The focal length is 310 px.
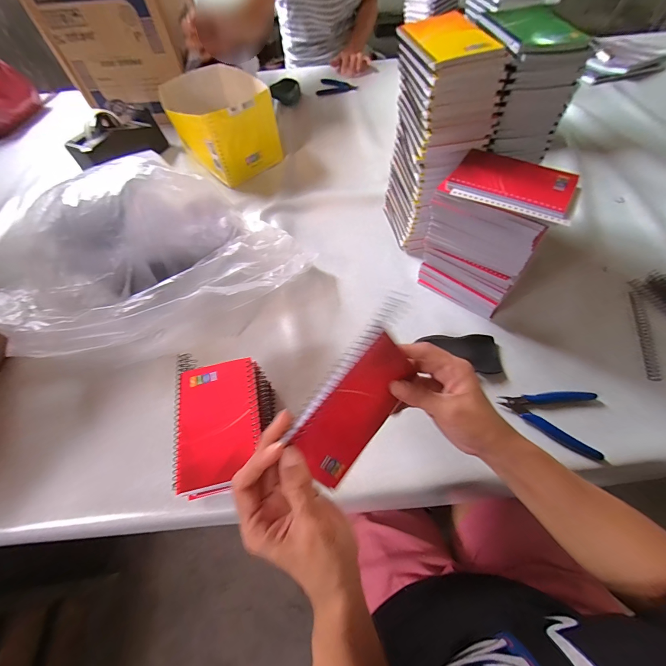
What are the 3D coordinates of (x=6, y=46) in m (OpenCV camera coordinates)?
(-1.138, -0.996, 1.088)

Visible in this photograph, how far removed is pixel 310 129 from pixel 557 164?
1.922 ft

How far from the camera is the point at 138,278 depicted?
431 millimetres

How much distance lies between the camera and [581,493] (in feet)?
0.903

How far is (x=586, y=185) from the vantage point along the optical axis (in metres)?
0.647

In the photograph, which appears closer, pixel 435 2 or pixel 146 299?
pixel 146 299

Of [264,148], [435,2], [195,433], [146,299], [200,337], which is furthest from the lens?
[435,2]

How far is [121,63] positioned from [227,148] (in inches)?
15.86

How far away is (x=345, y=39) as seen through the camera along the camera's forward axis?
39.90 inches

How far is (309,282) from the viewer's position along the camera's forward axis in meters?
0.547

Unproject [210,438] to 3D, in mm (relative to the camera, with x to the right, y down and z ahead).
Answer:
(-129, 111, 329)

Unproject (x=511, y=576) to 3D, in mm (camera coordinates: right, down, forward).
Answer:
(244, 333, 428)

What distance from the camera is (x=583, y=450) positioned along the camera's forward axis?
0.377m

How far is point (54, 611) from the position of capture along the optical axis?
854 mm

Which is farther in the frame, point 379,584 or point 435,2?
point 435,2

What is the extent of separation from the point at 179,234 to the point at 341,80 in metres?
0.807

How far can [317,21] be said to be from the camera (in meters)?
0.975

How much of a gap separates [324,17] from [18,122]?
0.935m

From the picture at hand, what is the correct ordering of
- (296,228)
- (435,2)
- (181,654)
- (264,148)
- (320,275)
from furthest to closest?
1. (181,654)
2. (435,2)
3. (264,148)
4. (296,228)
5. (320,275)

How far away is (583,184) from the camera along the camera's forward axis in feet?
2.115

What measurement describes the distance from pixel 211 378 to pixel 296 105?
85.7cm

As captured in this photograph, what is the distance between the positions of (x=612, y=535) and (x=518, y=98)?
517mm

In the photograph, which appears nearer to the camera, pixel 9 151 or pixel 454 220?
pixel 454 220
